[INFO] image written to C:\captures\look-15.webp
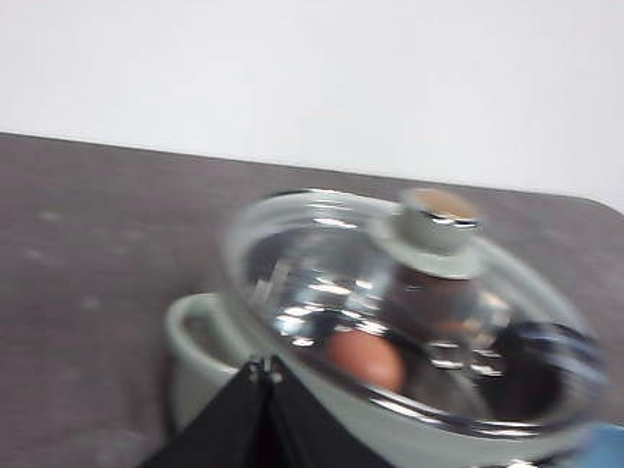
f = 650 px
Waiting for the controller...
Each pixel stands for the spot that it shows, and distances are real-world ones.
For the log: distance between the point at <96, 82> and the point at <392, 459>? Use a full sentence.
distance from the point at <96, 82> to the point at <392, 459> is roughly 62.1 centimetres
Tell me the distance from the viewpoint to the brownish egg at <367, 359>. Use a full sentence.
The photo places the brownish egg at <367, 359> at a depth of 42.1 centimetres.
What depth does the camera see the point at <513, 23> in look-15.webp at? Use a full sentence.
The estimated depth of the point at <513, 23> in look-15.webp from the camera is 96.3 centimetres.
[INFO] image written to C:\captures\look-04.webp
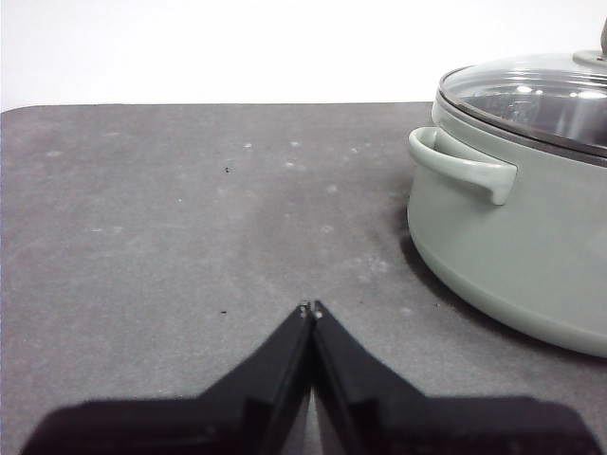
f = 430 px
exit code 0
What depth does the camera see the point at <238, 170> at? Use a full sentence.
The z-distance from the camera to the point at <238, 170> is 50.1 centimetres.
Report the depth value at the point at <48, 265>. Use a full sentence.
The distance between the camera and the point at <48, 265> comes out to 33.0 centimetres.
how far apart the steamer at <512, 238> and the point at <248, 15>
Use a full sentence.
From the steamer at <512, 238> to the point at <248, 15> it is 59.3 centimetres.
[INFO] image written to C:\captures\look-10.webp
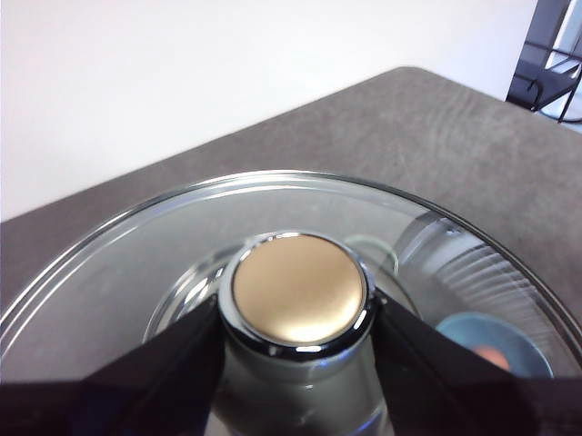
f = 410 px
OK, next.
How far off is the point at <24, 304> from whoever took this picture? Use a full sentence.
Along the camera's viewing axis, the point at <24, 304> is 17.3 centimetres out.
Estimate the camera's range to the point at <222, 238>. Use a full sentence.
Measured from the camera, the point at <222, 238> is 21.0 centimetres away.
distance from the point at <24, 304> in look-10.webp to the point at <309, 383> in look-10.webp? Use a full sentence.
The distance of the point at <24, 304> in look-10.webp from the point at <309, 383> in look-10.webp is about 13.5 centimetres.
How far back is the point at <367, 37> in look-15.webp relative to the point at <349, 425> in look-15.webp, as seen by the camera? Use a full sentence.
The difference in camera distance, the point at <367, 37> in look-15.webp minus the point at <349, 425> in look-15.webp, is 58.2 centimetres.
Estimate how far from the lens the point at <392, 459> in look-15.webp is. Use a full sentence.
The range from the camera to the point at <392, 459> in look-15.webp is 31.1 centimetres.
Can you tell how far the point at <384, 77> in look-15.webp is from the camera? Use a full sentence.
From the lens, the point at <384, 77> in look-15.webp is about 93.3 centimetres away.
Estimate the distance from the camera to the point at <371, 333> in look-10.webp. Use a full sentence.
The camera depth at the point at <371, 333> in look-10.webp is 11.9 centimetres.
